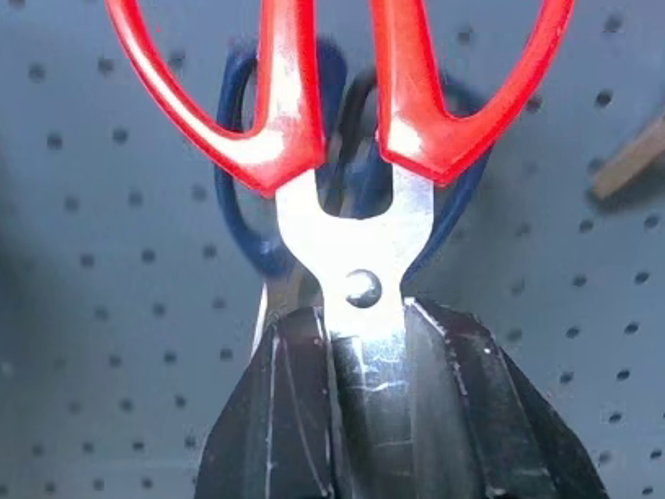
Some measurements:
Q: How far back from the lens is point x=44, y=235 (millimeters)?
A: about 250 millimeters
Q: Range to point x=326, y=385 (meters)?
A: about 0.079 meters
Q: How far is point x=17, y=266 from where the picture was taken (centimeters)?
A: about 25.6 centimeters
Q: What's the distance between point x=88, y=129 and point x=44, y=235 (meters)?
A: about 0.050 meters
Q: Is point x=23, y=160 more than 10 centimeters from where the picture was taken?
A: yes
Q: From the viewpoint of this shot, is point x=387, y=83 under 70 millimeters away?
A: no
